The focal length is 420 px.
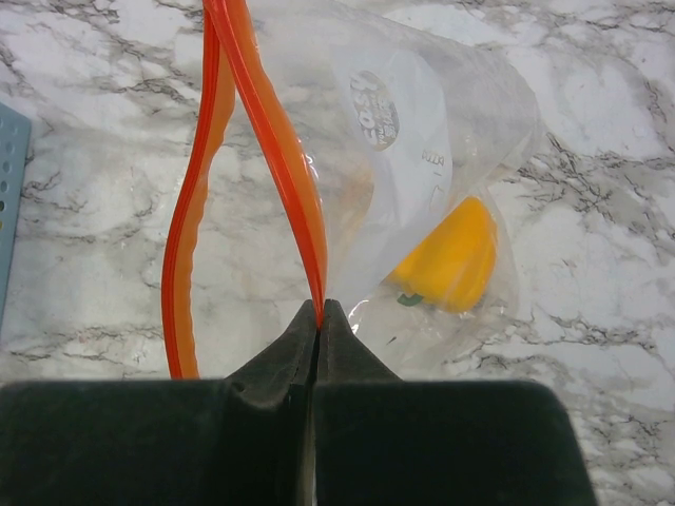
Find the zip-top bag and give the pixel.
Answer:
[423, 137]

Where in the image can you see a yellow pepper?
(448, 258)

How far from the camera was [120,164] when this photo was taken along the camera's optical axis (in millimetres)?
336

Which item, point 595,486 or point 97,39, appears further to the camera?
point 595,486

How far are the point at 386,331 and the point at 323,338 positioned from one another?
249mm

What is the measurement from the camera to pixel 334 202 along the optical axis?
1.152ft

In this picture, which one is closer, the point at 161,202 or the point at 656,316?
the point at 161,202

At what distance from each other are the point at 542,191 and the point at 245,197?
0.840 ft

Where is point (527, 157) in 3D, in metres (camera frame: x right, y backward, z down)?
(0.164, -0.359, -0.085)

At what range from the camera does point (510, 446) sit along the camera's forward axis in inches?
1.27

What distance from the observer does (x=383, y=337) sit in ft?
1.147

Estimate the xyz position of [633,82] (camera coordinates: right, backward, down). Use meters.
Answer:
(0.262, -0.366, -0.154)

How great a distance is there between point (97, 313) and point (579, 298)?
16.11 inches

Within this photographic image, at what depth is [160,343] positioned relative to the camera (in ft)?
1.103

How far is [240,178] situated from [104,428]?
1.067 feet

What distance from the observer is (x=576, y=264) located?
1.186 feet

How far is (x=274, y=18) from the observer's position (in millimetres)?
345

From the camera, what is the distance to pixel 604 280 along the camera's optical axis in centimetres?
36.3
